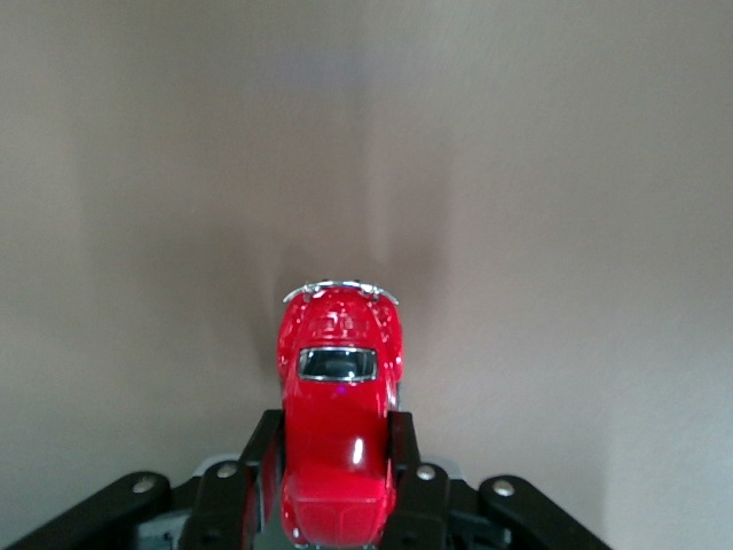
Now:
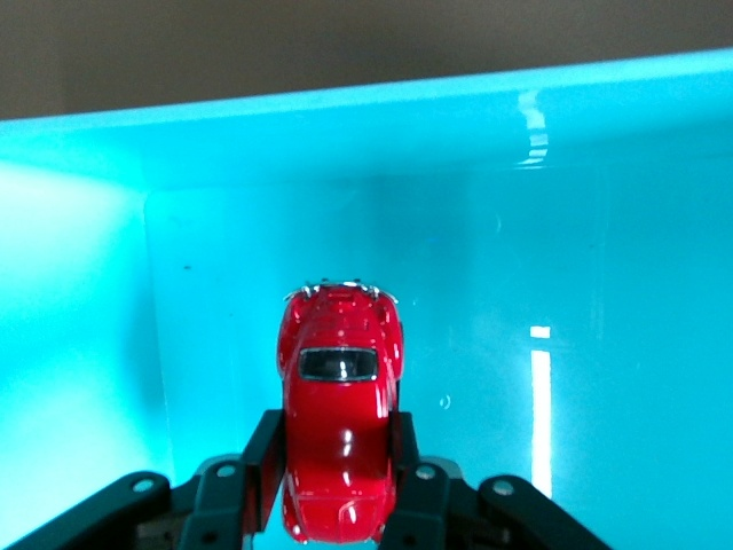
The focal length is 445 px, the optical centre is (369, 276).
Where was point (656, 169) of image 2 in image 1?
out of view
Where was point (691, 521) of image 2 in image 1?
out of view
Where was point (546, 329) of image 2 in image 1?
out of view
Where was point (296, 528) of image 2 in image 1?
moved
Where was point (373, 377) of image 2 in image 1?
moved
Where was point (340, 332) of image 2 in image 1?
moved
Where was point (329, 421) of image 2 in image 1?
moved
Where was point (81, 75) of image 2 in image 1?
out of view
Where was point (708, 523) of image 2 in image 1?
out of view
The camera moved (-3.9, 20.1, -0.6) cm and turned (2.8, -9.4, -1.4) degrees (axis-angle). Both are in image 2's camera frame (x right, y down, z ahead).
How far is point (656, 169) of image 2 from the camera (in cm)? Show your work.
Match in image 1: out of view, so can't triangulate
Depth by eye: about 18.4 cm
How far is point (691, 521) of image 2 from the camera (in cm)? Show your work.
Match in image 1: out of view, so can't triangulate
Depth by eye: about 20.8 cm
